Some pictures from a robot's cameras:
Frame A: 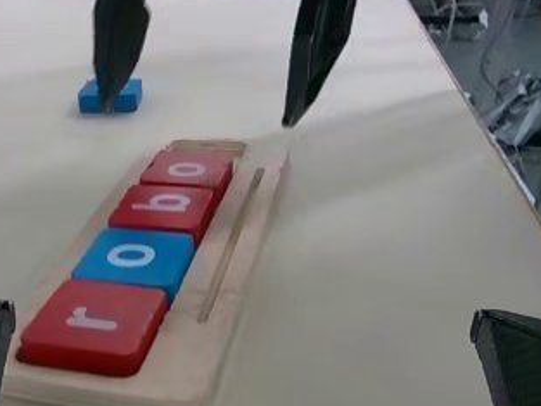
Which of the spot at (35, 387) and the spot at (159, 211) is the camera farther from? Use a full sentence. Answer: Of the spot at (35, 387) and the spot at (159, 211), the more remote from the camera is the spot at (159, 211).
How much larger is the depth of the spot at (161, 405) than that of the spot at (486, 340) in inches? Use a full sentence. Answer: The additional distance from the camera to the spot at (161, 405), beyond the spot at (486, 340), is 1.6in.
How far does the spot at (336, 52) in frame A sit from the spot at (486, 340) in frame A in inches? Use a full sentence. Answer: A straight line from the spot at (486, 340) in frame A to the spot at (336, 52) in frame A would be 6.1in long.
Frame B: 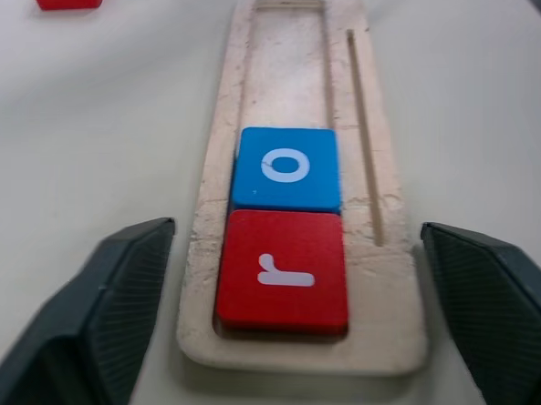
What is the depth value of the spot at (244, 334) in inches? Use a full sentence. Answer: The distance from the camera to the spot at (244, 334) is 3.2in.
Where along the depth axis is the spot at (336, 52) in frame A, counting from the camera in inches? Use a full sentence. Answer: The spot at (336, 52) in frame A appears at a camera distance of 9.3in.
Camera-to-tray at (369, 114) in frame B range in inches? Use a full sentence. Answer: By my estimate, the tray at (369, 114) in frame B is 4.9in from the camera.
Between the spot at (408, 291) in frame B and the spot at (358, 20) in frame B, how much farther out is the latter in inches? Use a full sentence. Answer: Along the optical axis, the spot at (358, 20) in frame B is offset behind the spot at (408, 291) in frame B by 3.1in.
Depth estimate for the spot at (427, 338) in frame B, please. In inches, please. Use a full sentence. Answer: The spot at (427, 338) in frame B appears at a camera distance of 3.5in.
